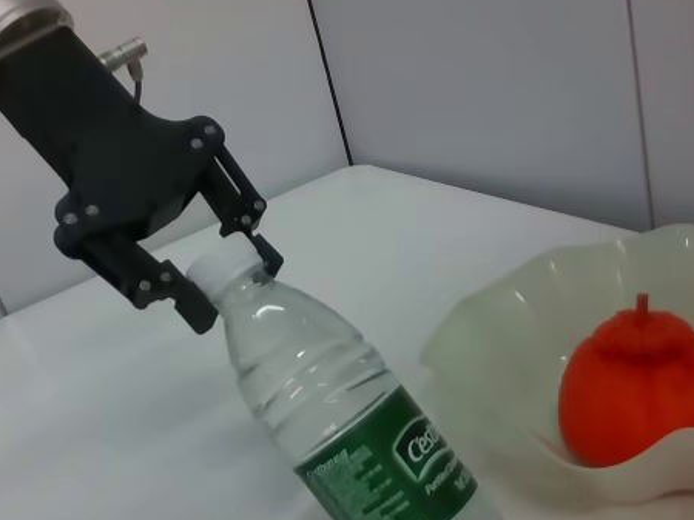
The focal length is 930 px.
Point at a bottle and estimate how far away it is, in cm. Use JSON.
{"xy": [352, 432], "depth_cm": 37.2}
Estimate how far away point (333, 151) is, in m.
1.015
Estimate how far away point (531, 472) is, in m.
0.457
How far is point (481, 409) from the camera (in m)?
0.495
